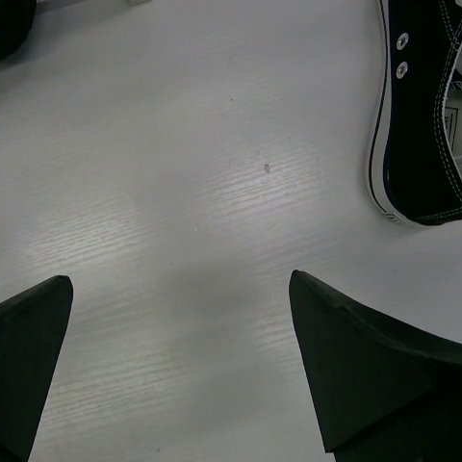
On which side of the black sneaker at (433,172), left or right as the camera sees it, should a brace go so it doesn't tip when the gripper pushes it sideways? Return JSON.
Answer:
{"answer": "right"}
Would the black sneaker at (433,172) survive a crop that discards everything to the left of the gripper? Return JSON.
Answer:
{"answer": "yes"}
